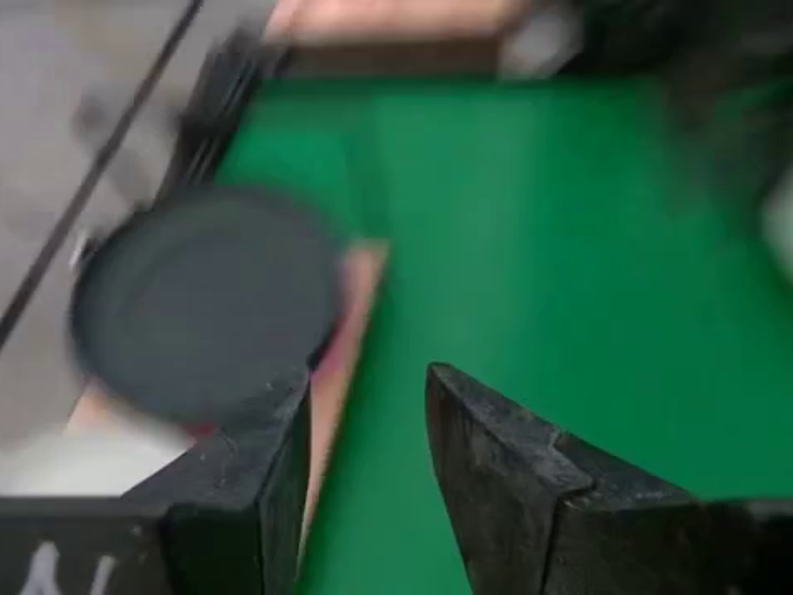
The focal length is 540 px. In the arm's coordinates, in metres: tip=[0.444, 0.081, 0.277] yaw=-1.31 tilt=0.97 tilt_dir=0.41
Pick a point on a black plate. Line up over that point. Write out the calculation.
Black plate: pixel (207, 291)
Spot straight below the gripper: (434, 576)
Gap right in the picture ≈ -0.133 m
Gap up in the picture ≈ 0.169 m
Picture right, in the arm's axes = (cos(yaw), sin(yaw)) = (cos(-1.31), sin(-1.31)) = (0.258, -0.966)
Picture up, in the arm's axes = (-sin(yaw), cos(yaw)) = (0.966, 0.258)
Move = gap right * picture right + gap up * picture up = -0.133 * (0.258, -0.966) + 0.169 * (0.966, 0.258) = (0.129, 0.172) m
New position = tip + move = (0.444, 0.081) + (0.129, 0.172) = (0.573, 0.253) m
Length of the move = sqrt(0.129^2 + 0.172^2) = 0.215 m
Lined up to begin with (within 0.02 m)? 0.215 >= 0.02, so no
